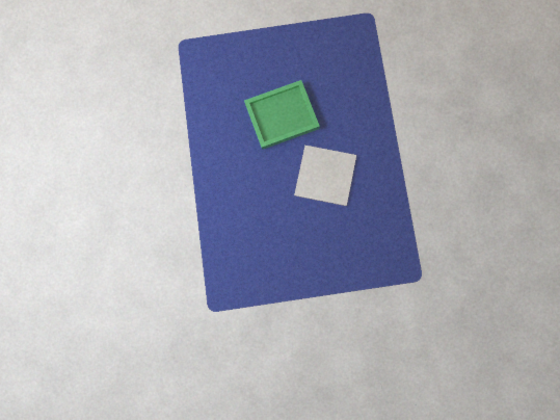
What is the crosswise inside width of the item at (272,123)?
6.7 centimetres.
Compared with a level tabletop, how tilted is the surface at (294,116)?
0°.
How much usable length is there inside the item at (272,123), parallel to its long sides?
8.1 centimetres.
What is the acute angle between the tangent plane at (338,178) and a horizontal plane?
0°.
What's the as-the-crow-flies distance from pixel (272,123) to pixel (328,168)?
11.2 centimetres.
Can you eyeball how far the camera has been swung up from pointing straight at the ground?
12°.
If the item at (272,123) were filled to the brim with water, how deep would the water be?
0.8 centimetres.
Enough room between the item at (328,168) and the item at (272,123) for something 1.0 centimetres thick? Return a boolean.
True
